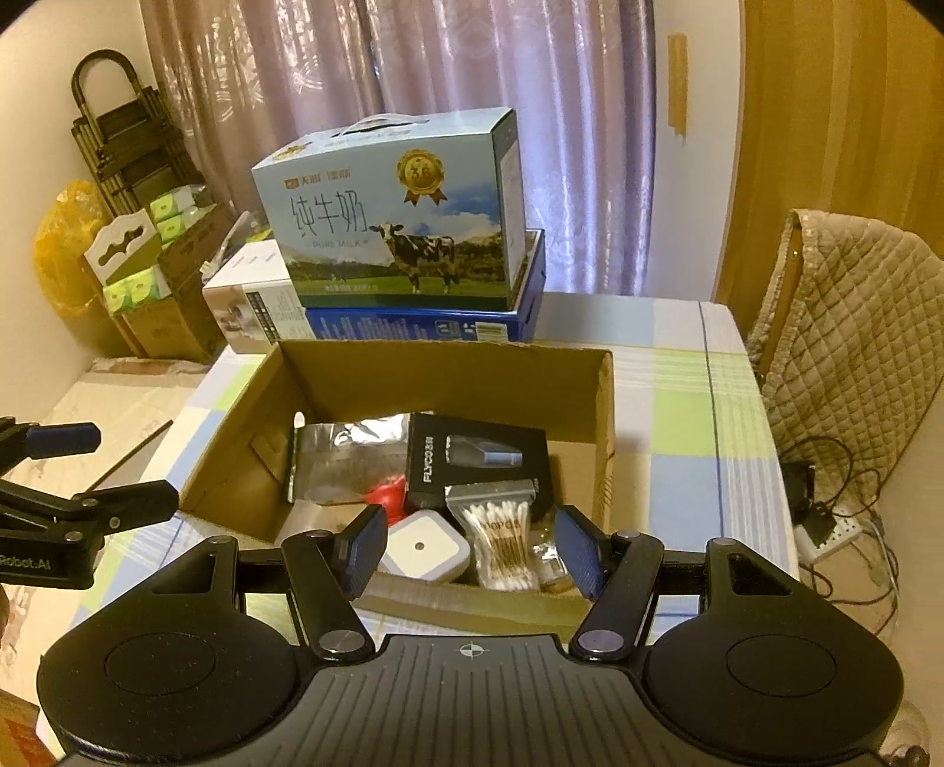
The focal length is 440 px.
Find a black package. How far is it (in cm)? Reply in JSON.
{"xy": [447, 451], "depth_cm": 37.6}
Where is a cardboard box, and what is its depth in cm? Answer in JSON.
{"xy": [391, 209], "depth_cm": 40.7}
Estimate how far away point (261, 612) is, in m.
0.352
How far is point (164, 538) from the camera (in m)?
0.430
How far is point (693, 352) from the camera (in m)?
0.525
